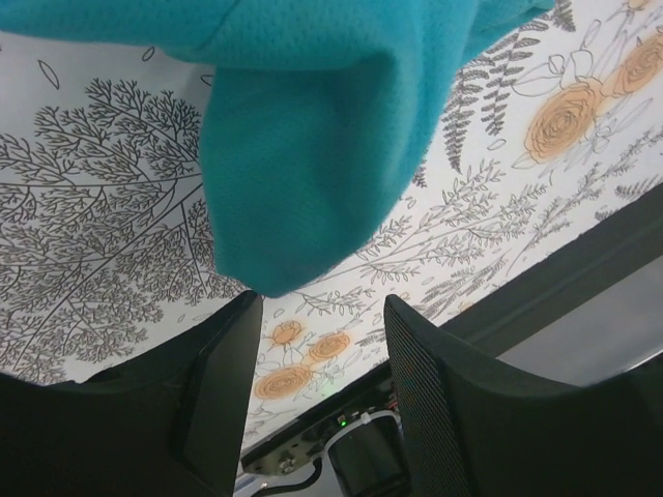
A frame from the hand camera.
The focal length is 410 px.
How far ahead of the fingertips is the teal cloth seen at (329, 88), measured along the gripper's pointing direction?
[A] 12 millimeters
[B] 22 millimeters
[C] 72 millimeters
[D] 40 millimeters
B
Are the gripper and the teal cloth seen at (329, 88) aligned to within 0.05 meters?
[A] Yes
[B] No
B
